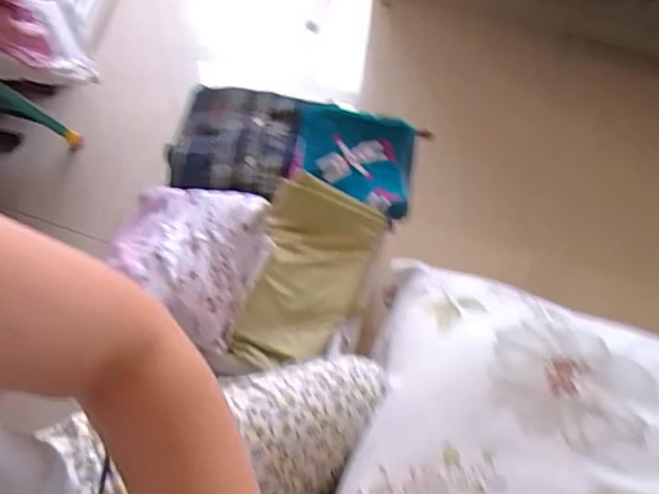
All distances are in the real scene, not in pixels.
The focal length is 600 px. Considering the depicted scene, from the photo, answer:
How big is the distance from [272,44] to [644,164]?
1121mm

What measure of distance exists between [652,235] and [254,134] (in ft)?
3.974

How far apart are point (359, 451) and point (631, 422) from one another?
0.252 metres

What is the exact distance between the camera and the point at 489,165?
5.921 ft

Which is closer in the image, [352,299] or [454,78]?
[352,299]

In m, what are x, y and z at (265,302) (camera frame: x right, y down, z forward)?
(-0.088, 0.077, 0.804)

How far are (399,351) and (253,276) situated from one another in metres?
0.278

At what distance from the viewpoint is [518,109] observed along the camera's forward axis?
1.710m

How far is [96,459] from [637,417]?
19.09 inches

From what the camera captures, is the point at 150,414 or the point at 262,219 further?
the point at 262,219

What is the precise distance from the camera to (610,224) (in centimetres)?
170.0

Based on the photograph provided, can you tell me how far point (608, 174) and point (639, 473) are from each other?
4.293 ft

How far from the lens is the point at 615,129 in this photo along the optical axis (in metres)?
1.634

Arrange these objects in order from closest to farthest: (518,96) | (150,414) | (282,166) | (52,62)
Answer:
(150,414) < (282,166) < (52,62) < (518,96)

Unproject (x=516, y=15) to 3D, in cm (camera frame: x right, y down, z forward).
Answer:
(46.0, -57.3, 154.2)

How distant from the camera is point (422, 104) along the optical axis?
1.792 metres

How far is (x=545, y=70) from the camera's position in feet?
5.313

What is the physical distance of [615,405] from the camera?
57.1 centimetres

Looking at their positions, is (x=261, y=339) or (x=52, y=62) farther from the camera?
(x=52, y=62)

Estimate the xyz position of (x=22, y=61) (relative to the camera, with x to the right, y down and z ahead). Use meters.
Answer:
(-0.518, -0.310, 0.999)

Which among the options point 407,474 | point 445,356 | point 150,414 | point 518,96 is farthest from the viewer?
point 518,96

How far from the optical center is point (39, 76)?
1.045 meters

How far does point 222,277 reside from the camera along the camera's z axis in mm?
783
